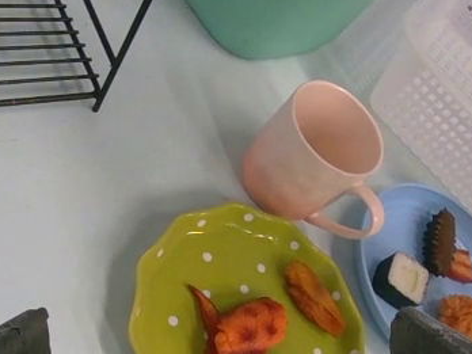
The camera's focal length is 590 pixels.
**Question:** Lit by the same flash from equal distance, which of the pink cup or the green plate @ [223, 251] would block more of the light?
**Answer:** the green plate

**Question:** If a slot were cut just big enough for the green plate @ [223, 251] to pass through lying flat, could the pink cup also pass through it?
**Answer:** yes

